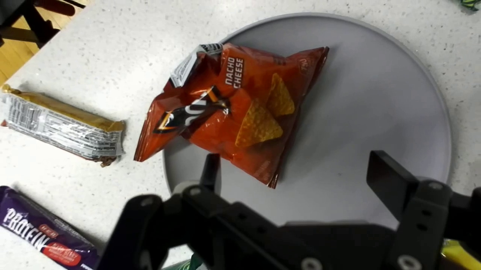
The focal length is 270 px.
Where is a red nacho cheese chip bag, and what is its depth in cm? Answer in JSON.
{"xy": [227, 103], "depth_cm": 20.3}
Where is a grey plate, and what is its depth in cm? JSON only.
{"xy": [374, 107], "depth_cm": 25.3}
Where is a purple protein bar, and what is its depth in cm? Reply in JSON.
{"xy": [37, 226], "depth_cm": 29.6}
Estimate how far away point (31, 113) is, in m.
0.262
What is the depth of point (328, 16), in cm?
22.8
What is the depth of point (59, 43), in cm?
27.1
